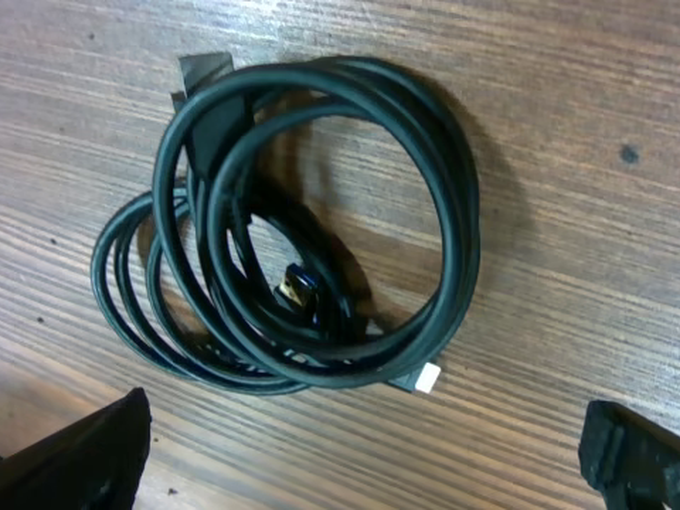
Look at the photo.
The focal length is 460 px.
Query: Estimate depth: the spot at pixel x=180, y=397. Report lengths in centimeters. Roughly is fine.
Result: 24
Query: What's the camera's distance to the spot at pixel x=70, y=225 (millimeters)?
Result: 212
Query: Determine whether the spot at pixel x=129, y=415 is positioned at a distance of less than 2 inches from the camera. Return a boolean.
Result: False
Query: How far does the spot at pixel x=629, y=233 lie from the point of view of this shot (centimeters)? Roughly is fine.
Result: 12
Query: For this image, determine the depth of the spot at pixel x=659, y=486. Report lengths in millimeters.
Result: 70
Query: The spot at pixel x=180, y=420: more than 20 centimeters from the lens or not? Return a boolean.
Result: True
